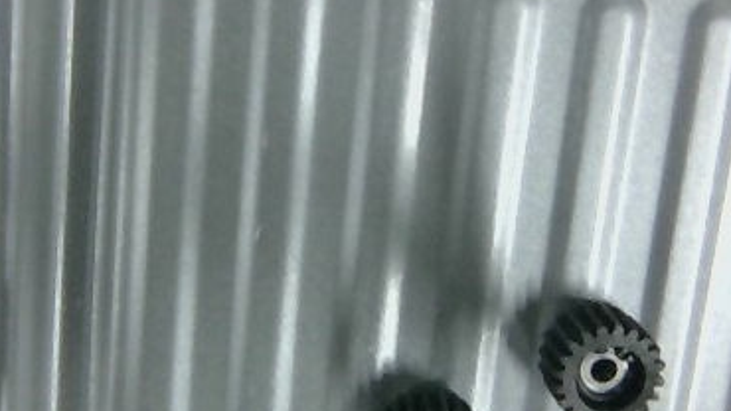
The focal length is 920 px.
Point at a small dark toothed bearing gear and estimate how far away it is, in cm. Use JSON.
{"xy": [601, 364], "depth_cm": 17.5}
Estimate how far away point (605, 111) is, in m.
0.171
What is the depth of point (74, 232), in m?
0.173
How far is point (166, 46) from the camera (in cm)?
16.9
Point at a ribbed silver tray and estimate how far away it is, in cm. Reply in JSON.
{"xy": [364, 78], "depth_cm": 17.0}
